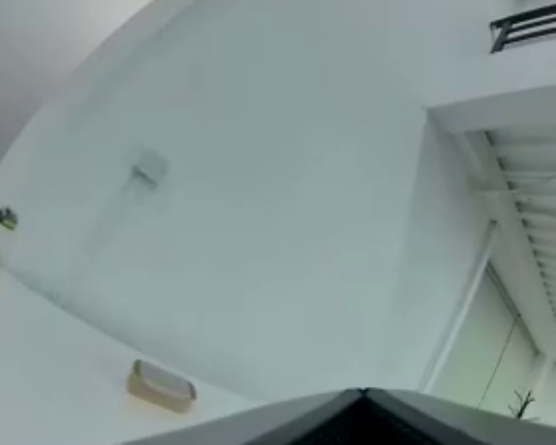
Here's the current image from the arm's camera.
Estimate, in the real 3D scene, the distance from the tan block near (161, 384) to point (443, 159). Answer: 173 cm
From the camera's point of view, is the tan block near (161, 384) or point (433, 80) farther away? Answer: point (433, 80)
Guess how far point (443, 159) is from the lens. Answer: 158 cm
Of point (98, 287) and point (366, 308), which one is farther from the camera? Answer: point (366, 308)
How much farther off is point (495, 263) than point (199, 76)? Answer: 132 cm
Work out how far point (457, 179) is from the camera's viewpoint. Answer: 167 cm
